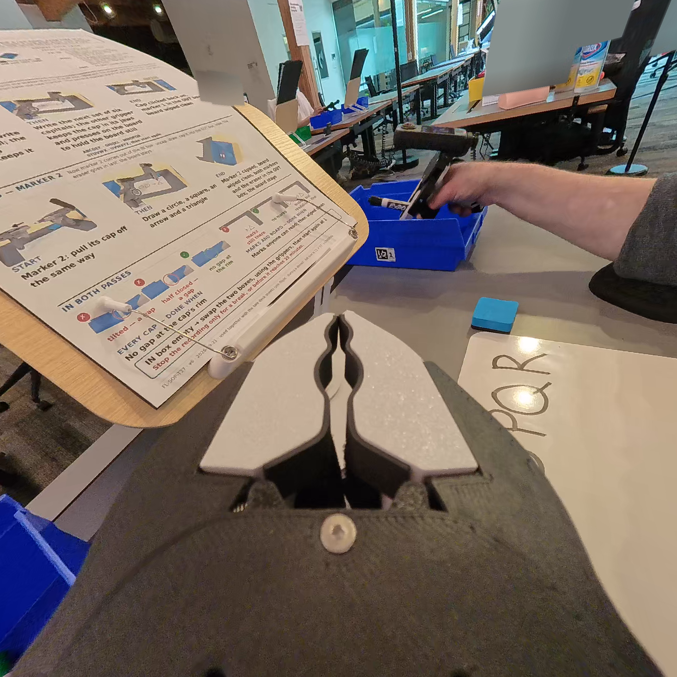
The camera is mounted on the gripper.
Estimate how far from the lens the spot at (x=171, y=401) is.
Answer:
about 0.198m
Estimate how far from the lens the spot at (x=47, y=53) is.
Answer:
about 0.287m
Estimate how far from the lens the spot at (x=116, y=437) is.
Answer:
about 0.417m
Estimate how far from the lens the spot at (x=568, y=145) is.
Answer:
about 1.725m
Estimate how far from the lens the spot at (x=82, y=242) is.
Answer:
about 0.207m
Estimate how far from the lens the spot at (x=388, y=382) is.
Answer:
about 0.086m
